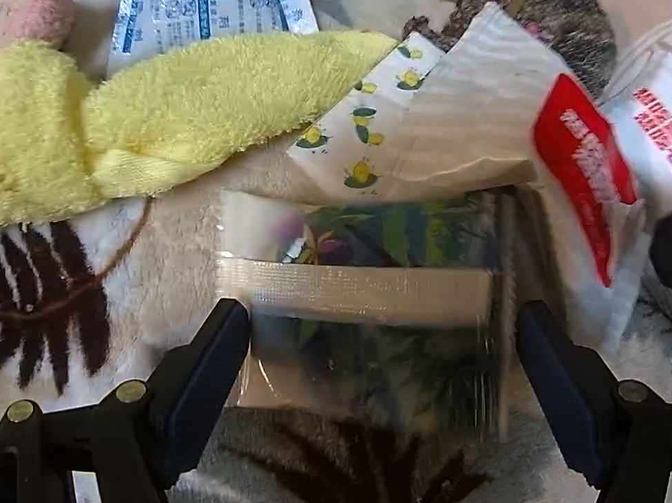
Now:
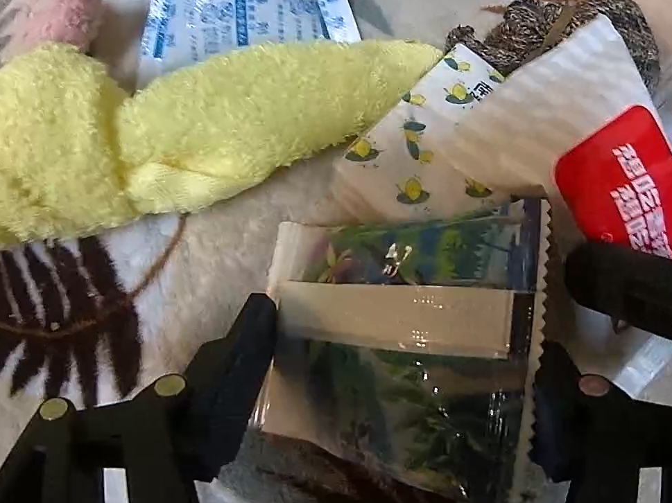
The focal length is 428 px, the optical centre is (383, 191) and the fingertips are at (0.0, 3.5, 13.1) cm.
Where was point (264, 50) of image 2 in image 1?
[221, 41]
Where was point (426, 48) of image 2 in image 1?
[380, 38]
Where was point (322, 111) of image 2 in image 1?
[276, 98]
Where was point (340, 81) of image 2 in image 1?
[294, 70]
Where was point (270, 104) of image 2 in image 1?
[225, 93]
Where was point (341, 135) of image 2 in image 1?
[295, 121]
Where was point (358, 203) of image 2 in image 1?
[309, 187]
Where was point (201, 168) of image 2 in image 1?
[160, 154]
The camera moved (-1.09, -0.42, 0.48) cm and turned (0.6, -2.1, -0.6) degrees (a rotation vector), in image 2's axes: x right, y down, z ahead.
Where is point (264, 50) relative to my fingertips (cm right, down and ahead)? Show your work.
In image 1: (221, 41)
Lens distortion: too large to triangulate
Estimated depth ≈ 12.6 cm
Right of the camera ≈ -3.7 cm
Down from the camera ≈ -4.4 cm
From the fingertips = (right, down, depth) - fingertips = (-3.7, -4.4, 12.6) - (0.0, 3.5, 13.1) = (-3.7, -7.9, -0.5) cm
Would the fingertips close on that exact spot? no
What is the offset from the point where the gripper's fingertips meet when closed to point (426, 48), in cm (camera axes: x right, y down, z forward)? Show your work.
In image 1: (380, 38)
Lens distortion: too large to triangulate
Estimated depth ≈ 15.4 cm
Right of the camera ≈ 1.6 cm
Down from the camera ≈ -5.3 cm
From the fingertips = (right, down, depth) - fingertips = (1.6, -5.3, 15.4) - (0.0, 3.5, 13.1) = (1.6, -8.8, 2.3) cm
Would the fingertips close on that exact spot? no
